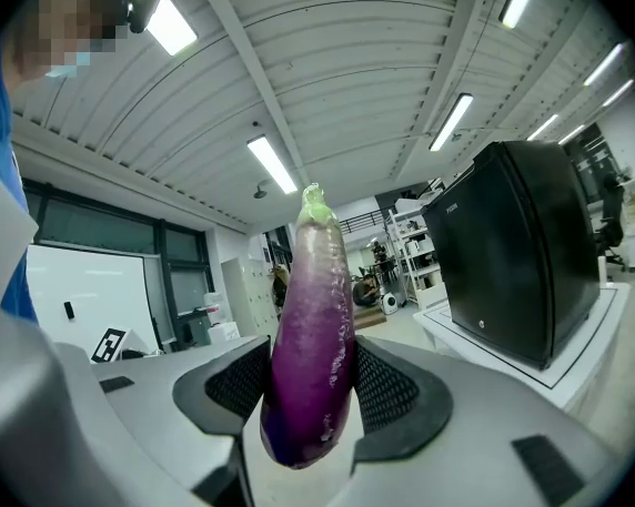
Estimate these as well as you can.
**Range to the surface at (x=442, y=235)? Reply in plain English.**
Measured from the camera, the surface at (x=442, y=235) is 501 mm away.

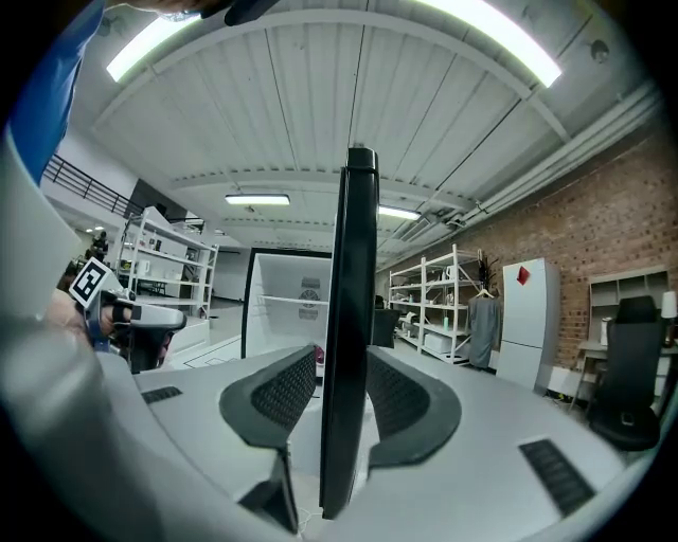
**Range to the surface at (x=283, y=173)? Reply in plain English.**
Measured from the camera, the surface at (x=283, y=173) is 2197 mm away.

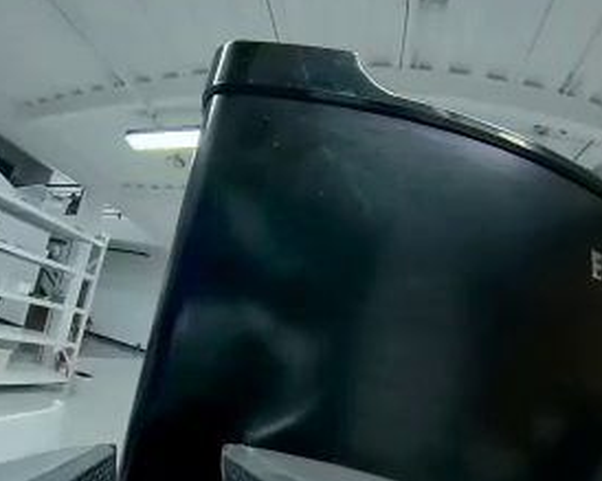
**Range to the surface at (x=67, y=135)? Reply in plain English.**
Measured from the camera, the surface at (x=67, y=135) is 3003 mm away.

